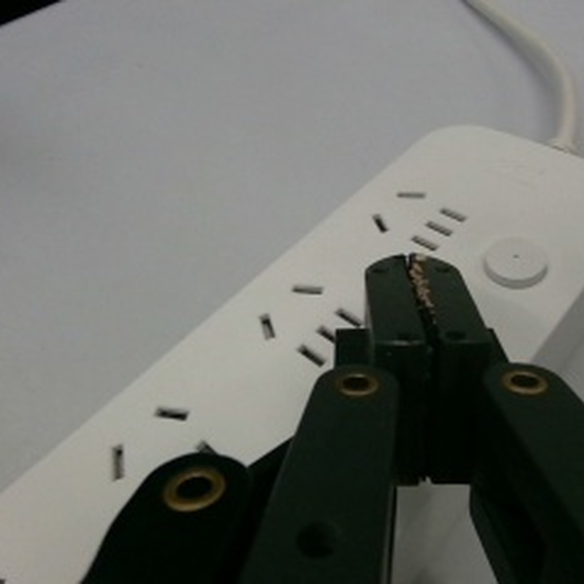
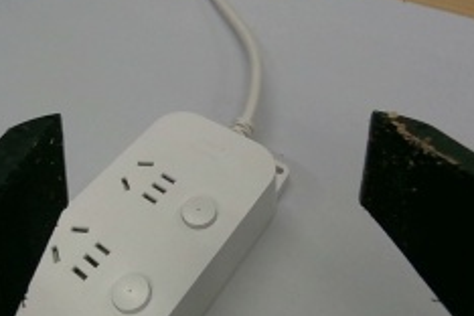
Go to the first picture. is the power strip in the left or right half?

Right.

